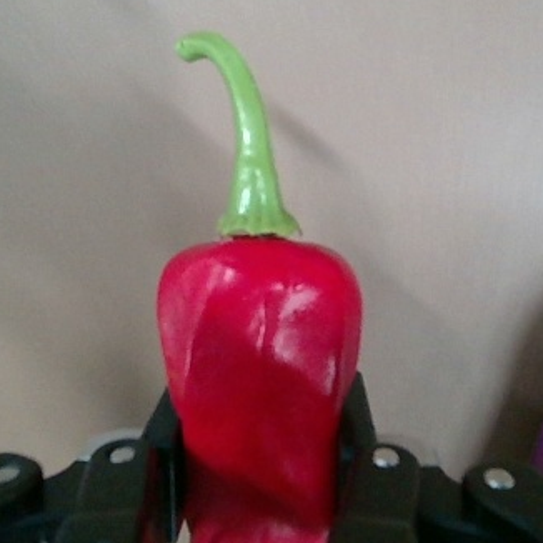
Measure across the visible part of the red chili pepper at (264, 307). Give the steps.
Physical size ≈ 3.9 cm
Opposite edges: (159, 307), (360, 307)
Size in pixels = 360 - 159 = 201 px
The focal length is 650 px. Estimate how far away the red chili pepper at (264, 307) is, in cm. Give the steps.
Distance from the camera = focal length · physical size / size in pixels = 650 · 3.9 / 201 = 12.6 cm
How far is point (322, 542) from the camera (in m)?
0.121
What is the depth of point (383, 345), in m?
0.228
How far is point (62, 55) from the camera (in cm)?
20.9
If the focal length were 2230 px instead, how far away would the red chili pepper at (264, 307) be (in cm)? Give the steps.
Distance from the camera = focal length · physical size / size in pixels = 2230 · 3.9 / 201 = 43.3 cm
